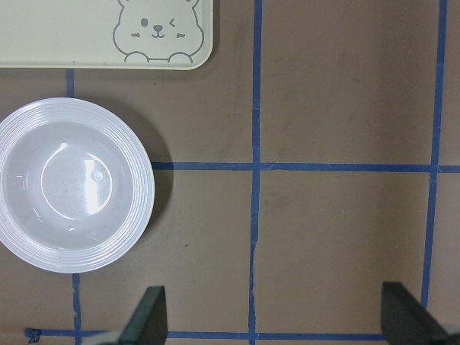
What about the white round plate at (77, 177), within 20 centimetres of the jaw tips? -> No.
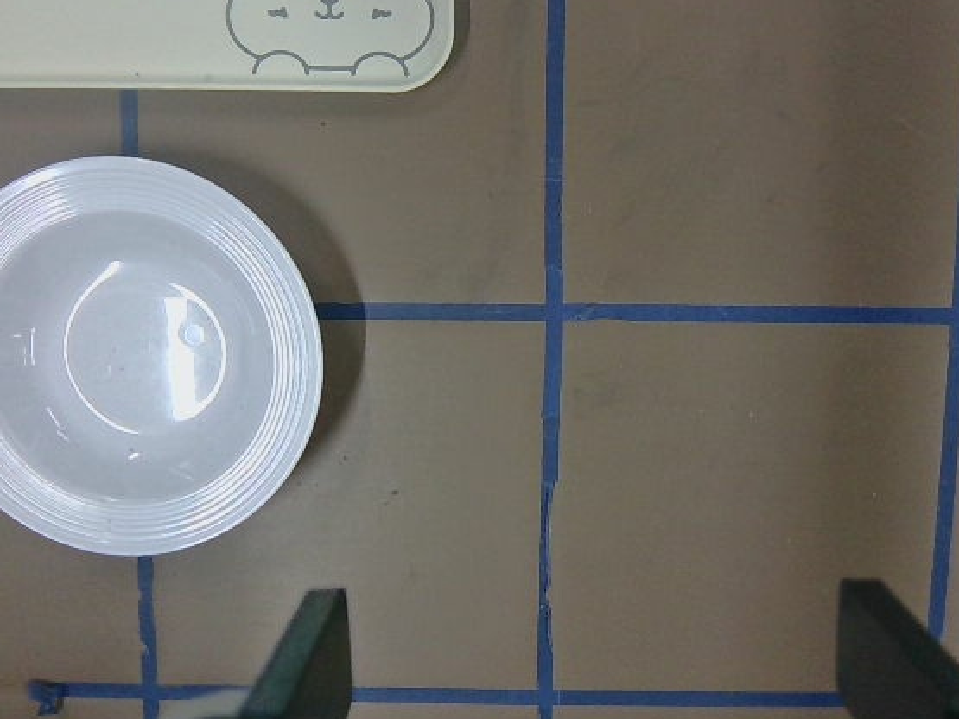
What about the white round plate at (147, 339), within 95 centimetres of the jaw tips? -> Yes.
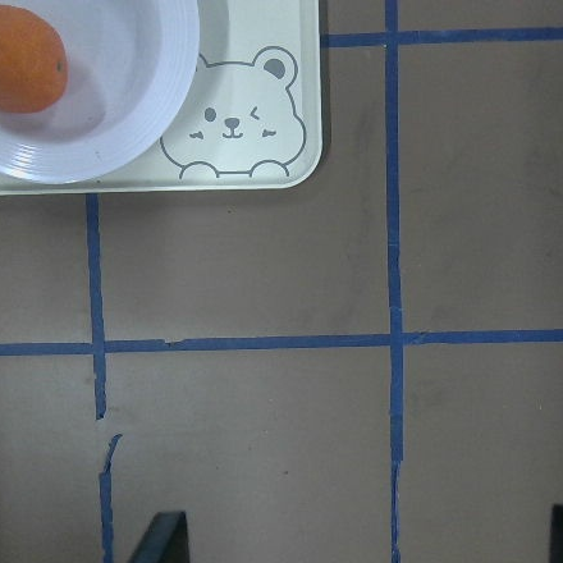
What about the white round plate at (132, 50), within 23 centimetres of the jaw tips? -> No.
